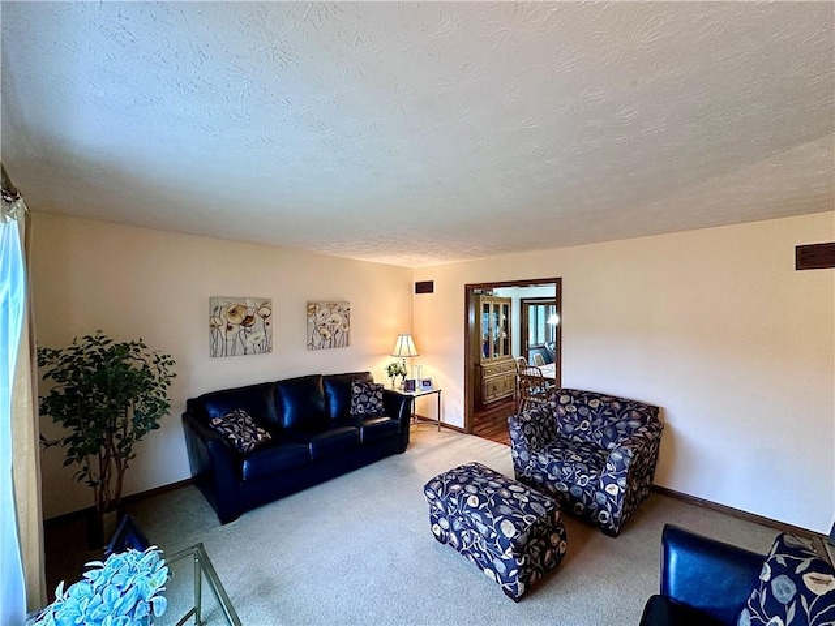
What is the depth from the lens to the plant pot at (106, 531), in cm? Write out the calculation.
Edges: (93, 508), (93, 550)
Real size parallel to the image plane ≈ 29.7 cm
Size in the image = 550 − 508 = 42 px
Focal length ≈ 340 px
Depth = focal length × real size ÷ size in the image = 340 × 29.7 ÷ 42 = 240.4 cm
